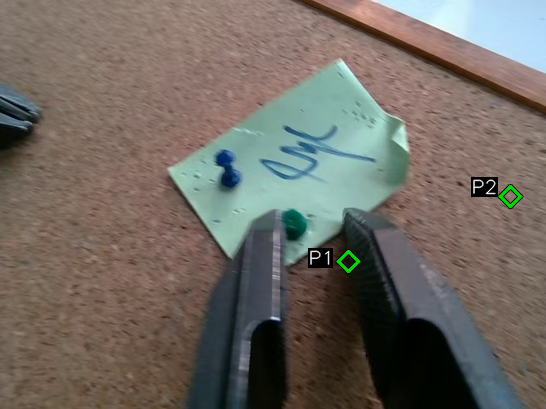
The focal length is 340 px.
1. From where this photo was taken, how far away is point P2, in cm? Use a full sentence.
The picture puts point P2 at a depth of 10.9 centimeters.
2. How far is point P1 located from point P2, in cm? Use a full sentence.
Going straight from point P1 to point P2 covers 5.9 centimeters.
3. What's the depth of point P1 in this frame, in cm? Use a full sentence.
The camera is separated from point P1 by 10.0 centimeters.
